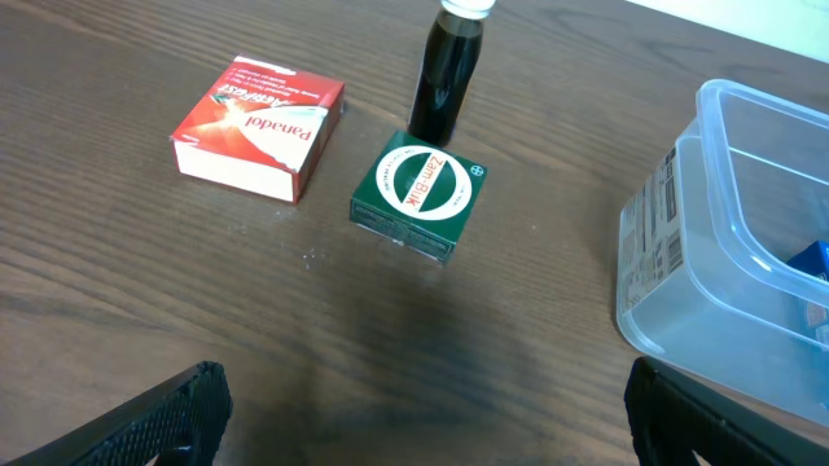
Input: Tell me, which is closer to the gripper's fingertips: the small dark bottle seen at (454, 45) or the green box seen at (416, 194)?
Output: the green box
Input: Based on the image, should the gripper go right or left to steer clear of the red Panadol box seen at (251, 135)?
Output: right
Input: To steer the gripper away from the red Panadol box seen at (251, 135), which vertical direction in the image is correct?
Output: down
